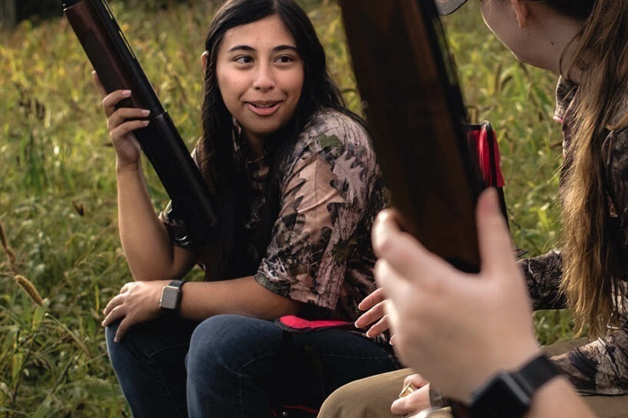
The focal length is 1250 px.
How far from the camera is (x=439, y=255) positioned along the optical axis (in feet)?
4.47

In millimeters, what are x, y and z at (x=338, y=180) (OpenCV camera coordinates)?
(64, -73, 3221)

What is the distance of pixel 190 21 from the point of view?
7.53 m

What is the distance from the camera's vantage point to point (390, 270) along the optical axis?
1.36m

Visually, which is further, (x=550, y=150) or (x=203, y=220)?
(x=550, y=150)

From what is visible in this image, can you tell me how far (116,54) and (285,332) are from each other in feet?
3.22

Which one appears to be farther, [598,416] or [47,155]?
[47,155]

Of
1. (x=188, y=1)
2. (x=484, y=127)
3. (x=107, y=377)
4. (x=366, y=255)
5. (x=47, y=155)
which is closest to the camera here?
(x=484, y=127)

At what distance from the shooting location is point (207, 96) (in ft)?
11.8

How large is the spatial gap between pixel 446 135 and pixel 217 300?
201 centimetres

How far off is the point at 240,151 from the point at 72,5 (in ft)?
2.00

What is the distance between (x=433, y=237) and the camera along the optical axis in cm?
136

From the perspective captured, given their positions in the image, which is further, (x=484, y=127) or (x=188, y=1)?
(x=188, y=1)

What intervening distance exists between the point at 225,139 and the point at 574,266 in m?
1.40

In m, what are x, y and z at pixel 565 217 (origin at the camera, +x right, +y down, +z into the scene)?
(0.51, 0.02, 2.51)

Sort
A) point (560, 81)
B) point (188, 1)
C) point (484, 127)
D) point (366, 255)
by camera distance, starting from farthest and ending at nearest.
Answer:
point (188, 1) → point (366, 255) → point (560, 81) → point (484, 127)

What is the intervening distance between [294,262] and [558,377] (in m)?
1.96

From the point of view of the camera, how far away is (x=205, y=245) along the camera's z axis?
3.53m

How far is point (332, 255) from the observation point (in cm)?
322

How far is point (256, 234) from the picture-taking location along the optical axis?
3.51m

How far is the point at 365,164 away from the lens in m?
3.27

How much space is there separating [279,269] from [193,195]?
0.41m

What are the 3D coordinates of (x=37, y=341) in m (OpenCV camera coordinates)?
(-0.96, 0.46, 4.54)
